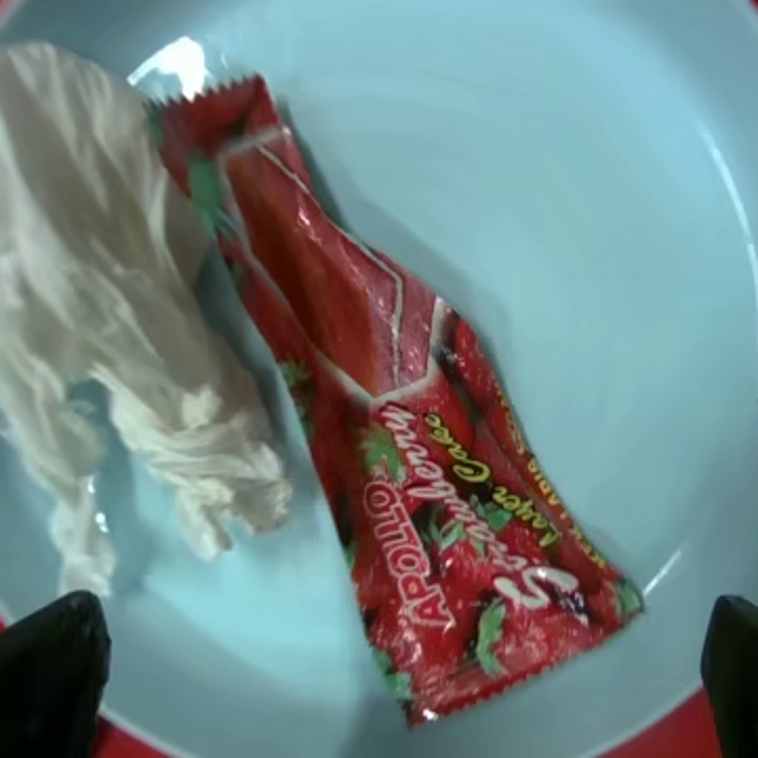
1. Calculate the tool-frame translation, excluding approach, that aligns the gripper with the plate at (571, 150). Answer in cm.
3.3 cm to the right, 5.6 cm up
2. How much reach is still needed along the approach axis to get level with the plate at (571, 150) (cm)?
approximately 7.1 cm
